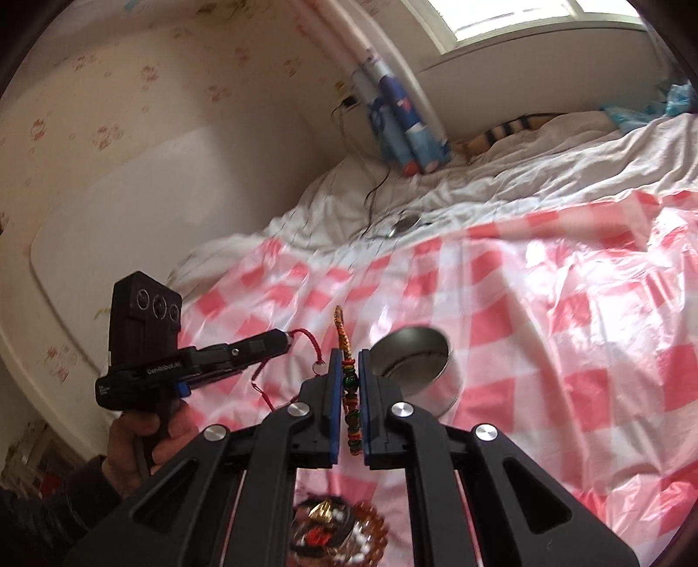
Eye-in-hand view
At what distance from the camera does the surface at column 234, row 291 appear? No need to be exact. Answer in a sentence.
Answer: The surface at column 234, row 291 lies at roughly 521 mm from the camera.
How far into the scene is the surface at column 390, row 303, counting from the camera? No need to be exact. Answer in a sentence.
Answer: The distance between the lens and the surface at column 390, row 303 is 411 mm.
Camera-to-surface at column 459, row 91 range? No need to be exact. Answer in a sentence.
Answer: The scene depth at the surface at column 459, row 91 is 729 mm.
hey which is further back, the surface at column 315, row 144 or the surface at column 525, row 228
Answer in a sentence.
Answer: Of the surface at column 315, row 144 and the surface at column 525, row 228, the one sitting further away is the surface at column 315, row 144.
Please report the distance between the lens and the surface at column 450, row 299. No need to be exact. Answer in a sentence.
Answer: Along the camera's viewing axis, the surface at column 450, row 299 is 361 mm out.
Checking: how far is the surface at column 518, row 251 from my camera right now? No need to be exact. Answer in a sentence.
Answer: The surface at column 518, row 251 is at a depth of 343 mm.
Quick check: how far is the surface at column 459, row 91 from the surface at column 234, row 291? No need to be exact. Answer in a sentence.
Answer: The vector from the surface at column 459, row 91 to the surface at column 234, row 291 has a length of 1009 mm.
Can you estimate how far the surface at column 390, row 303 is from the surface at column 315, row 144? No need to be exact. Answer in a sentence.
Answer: The distance separating the surface at column 315, row 144 and the surface at column 390, row 303 is roughly 1104 mm.
